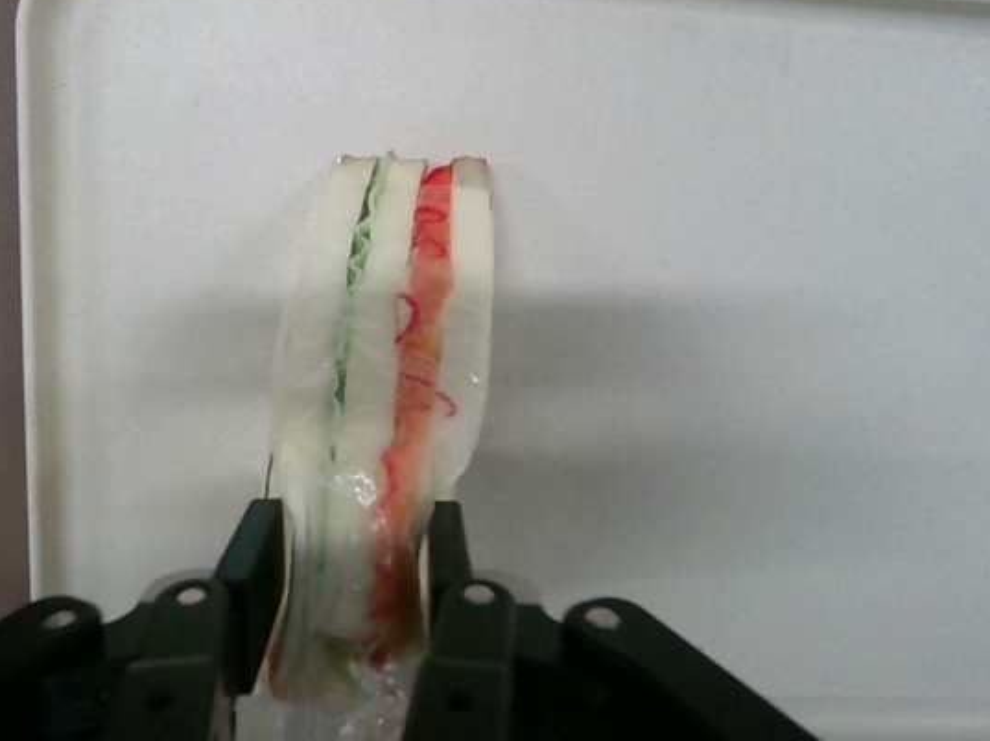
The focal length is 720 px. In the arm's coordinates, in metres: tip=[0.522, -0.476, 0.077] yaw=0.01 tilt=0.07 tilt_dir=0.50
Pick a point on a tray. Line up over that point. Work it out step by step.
Tray: pixel (740, 426)
Spot straight below the gripper: (357, 537)
Error right in the image ≈ 0.130 m
Error up in the image ≈ 0.000 m
Image right, in the arm's axes = (cos(yaw), sin(yaw)) = (cos(0.01), sin(0.01)) = (1.000, 0.010)
Image up, in the arm's axes = (-sin(yaw), cos(yaw)) = (-0.010, 1.000)
Move = error right × image right + error up × image up = 0.130 × (1.000, 0.010) + 0.000 × (-0.010, 1.000) = (0.130, 0.001) m
Target = tip + move = (0.522, -0.476) + (0.130, 0.001) = (0.652, -0.475) m
Length of the move = √(0.130² + 0.001²) = 0.130 m
Already lined up (within 0.02 m)? 0.130 ≥ 0.02, so no
